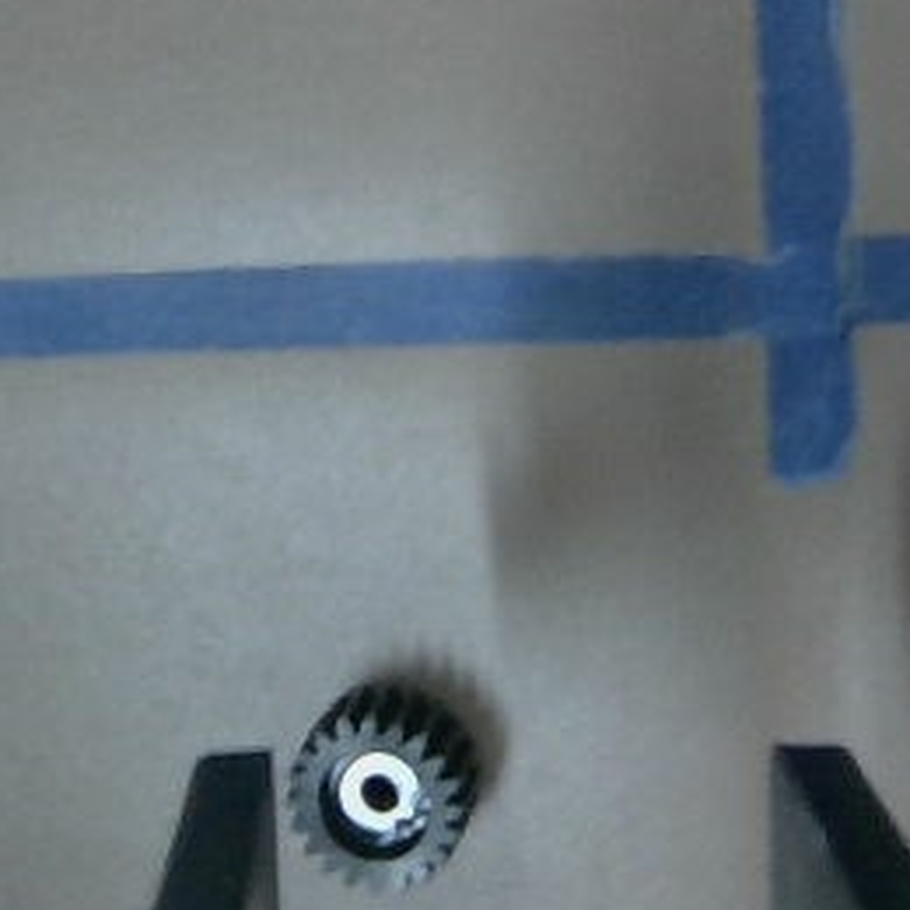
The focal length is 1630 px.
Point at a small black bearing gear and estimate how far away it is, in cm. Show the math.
Position in the image: (386, 761)
Edges: (340, 872), (428, 697)
Span in the image = sqrt((428 - 340)^2 + (872 - 697)^2) = 196 px
Physical span: about 2.3 cm
Depth = focal length * physical span / span in the image = 1630 * 2.3 / 196 = 19.1 cm
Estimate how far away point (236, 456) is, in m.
0.201
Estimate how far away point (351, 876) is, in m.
0.193
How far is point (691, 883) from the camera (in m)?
0.195
